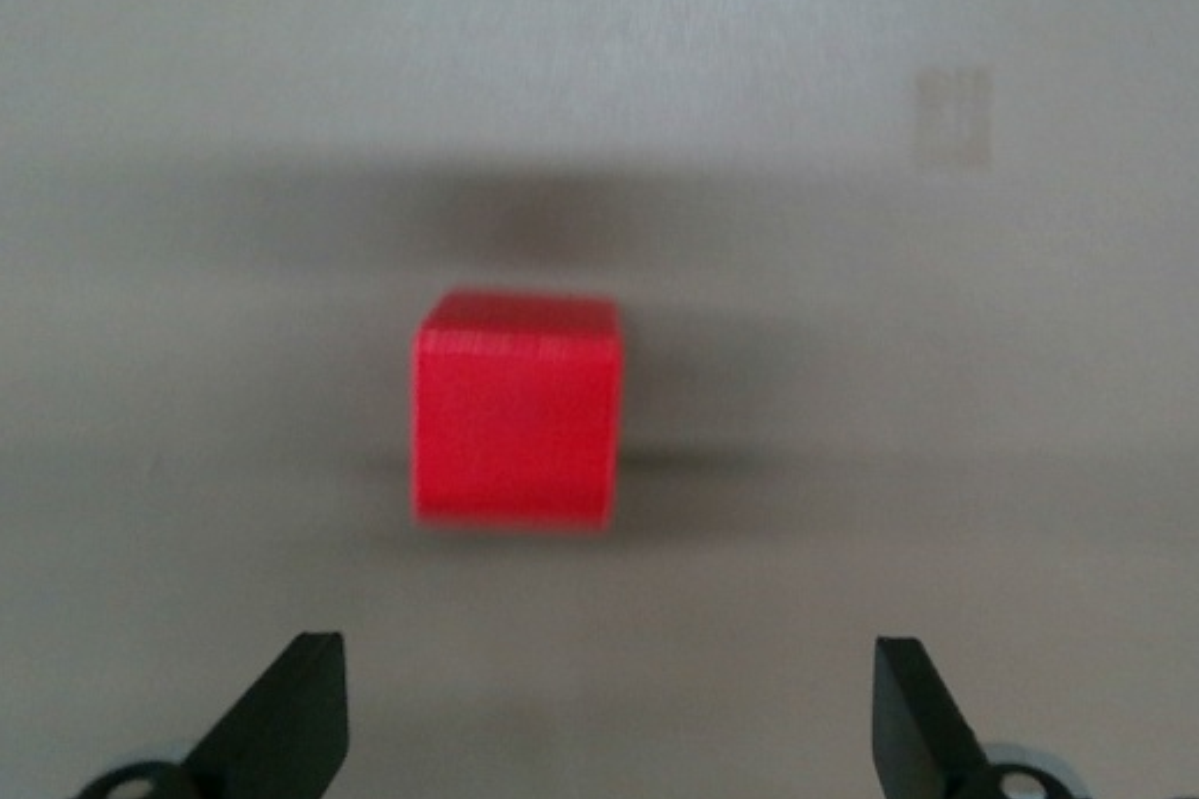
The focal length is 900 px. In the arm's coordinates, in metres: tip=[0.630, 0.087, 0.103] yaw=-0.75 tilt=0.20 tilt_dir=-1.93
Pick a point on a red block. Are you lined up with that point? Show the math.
Red block: pixel (519, 406)
Going straight down, the gripper lands at: (608, 515)
Offset right in the picture ≈ -0.019 m
Offset up in the picture ≈ 0.030 m
Picture right, in the arm's axes = (cos(yaw), sin(yaw)) = (cos(-0.75), sin(-0.75)) = (0.732, -0.682)
Picture up, in the arm's axes = (-sin(yaw), cos(yaw)) = (0.682, 0.732)
Move = offset right * picture right + offset up * picture up = -0.019 * (0.732, -0.682) + 0.030 * (0.682, 0.732) = (0.007, 0.035) m
Goal = tip + move = (0.630, 0.087) + (0.007, 0.035) = (0.637, 0.122) m
Distance to move = sqrt(0.007^2 + 0.035^2) = 0.036 m
Lined up (within 0.02 m)? 0.036 >= 0.02, so no
